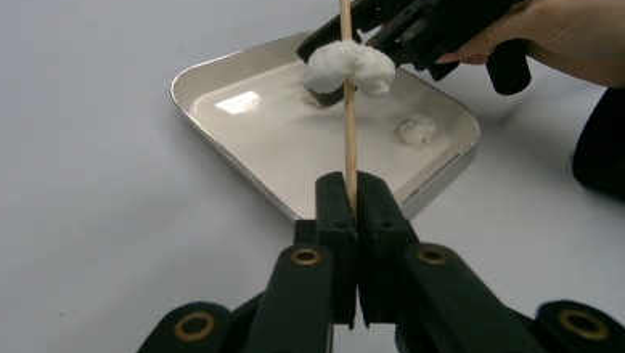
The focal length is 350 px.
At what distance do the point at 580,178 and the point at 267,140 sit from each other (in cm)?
20.2

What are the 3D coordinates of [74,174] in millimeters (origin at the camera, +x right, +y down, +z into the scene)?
(-118, -1, 171)

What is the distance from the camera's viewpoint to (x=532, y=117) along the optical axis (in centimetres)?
27.2

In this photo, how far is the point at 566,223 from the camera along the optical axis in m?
0.199

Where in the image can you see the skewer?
[347, 85]

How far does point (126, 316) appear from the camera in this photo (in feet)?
0.427

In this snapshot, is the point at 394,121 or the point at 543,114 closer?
the point at 394,121

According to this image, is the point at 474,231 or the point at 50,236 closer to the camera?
the point at 50,236

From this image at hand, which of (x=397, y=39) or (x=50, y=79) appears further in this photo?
(x=50, y=79)

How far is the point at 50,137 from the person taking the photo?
0.607ft

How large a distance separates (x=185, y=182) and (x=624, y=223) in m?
0.252

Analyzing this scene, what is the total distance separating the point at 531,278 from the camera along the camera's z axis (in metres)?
0.170

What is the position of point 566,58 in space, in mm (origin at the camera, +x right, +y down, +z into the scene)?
(147, -69, 203)

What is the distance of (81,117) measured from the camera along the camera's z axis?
0.198m

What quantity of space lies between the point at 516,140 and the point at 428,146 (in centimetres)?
7.5

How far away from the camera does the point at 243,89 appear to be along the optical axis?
0.236 metres

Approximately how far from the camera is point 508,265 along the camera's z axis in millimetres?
173

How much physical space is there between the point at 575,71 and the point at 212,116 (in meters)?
0.221
